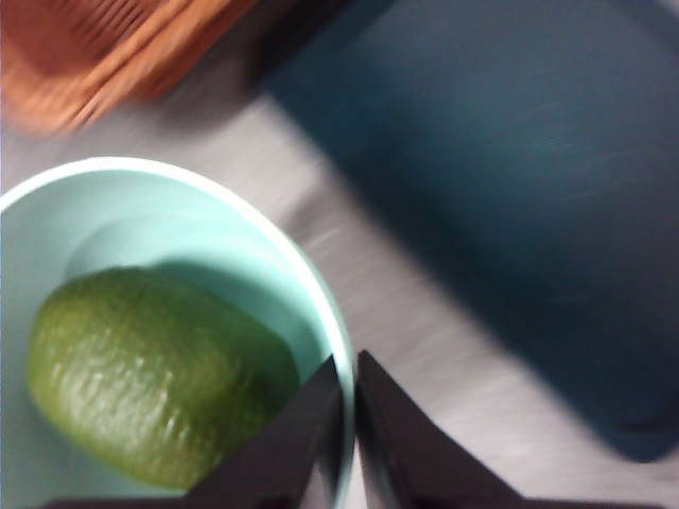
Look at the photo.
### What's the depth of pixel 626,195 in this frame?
21.5 cm

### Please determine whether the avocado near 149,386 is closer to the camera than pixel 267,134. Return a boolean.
True

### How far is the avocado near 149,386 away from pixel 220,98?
16.3 cm

